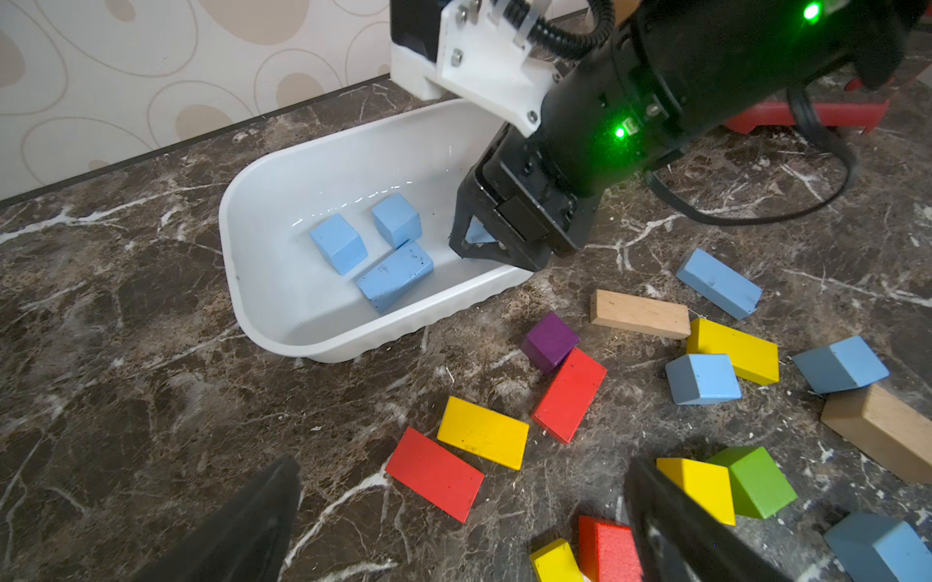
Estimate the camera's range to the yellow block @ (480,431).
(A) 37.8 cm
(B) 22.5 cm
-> (B) 22.5 cm
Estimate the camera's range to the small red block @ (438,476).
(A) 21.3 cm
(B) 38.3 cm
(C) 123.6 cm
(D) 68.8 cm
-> (A) 21.3 cm
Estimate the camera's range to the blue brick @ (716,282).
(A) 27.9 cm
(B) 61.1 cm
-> (A) 27.9 cm
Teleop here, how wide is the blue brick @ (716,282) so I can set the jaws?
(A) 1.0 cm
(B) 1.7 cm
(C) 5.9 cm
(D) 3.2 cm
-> (D) 3.2 cm
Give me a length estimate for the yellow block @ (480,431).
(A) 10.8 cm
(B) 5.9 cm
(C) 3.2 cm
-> (B) 5.9 cm
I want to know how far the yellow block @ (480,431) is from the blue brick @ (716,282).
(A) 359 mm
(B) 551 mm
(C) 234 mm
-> (C) 234 mm
